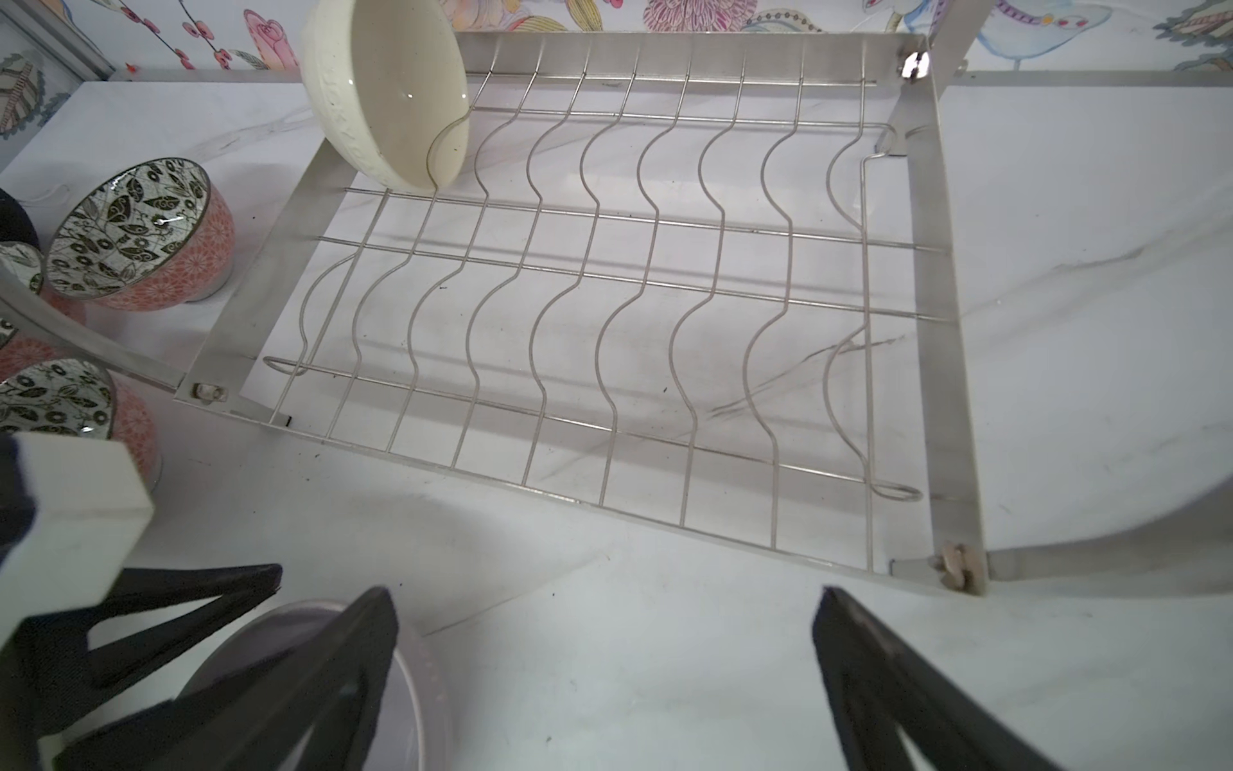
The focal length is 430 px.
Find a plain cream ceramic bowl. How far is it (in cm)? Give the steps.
Location: (400, 33)
Edges: (309, 95), (466, 95)
Size in the image = 466 - 309 = 157 px
Physical size ≈ 10.2 cm
Distance = focal length * physical size / size in the image = 430 * 10.2 / 157 = 27.9 cm
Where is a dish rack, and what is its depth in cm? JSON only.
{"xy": [648, 327], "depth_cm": 26.6}
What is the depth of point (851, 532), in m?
0.216
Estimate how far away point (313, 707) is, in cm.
7.0
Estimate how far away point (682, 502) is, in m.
0.231
